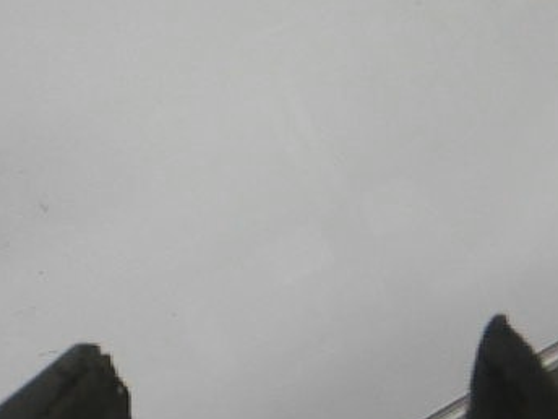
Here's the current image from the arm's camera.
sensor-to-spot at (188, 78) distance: 34.6 centimetres
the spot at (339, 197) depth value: 39.6 centimetres
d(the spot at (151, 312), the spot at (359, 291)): 11.1 centimetres
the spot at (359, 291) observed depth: 42.1 centimetres
